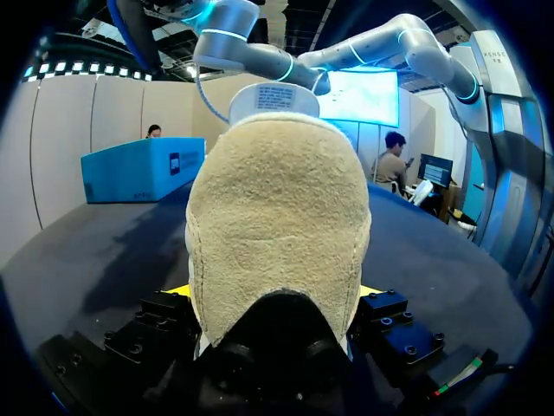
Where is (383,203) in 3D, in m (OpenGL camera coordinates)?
(0.265, 0.023, -0.391)

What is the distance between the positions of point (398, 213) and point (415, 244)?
141mm

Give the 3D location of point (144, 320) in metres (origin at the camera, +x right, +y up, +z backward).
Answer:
(-0.055, -0.045, -0.052)

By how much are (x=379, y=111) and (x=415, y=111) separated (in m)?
1.080

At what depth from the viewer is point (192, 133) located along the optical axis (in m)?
2.358

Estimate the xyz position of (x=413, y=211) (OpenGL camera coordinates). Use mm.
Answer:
(324, 1, -341)

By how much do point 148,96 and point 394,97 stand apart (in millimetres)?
2888

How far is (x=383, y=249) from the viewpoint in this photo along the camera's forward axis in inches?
8.06

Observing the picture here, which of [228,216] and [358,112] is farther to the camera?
[358,112]

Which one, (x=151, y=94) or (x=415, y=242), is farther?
(x=151, y=94)

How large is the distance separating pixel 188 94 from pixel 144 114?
744 millimetres

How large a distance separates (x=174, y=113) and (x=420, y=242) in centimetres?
284.9

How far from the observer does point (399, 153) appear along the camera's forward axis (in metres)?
1.500

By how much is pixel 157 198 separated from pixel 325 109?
6.189 ft

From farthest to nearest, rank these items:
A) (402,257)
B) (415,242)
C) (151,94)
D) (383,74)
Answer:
(151,94) → (383,74) → (415,242) → (402,257)

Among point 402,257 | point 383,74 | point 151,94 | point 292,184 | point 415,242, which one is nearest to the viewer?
point 292,184

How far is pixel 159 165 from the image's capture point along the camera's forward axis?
0.337 metres

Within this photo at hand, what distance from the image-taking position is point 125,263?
0.149m

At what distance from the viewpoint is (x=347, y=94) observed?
149.1 cm

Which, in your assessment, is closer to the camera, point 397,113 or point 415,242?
point 415,242

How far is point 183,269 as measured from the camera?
6.25 inches

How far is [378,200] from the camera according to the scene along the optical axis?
0.411m

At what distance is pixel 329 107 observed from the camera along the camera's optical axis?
5.421ft
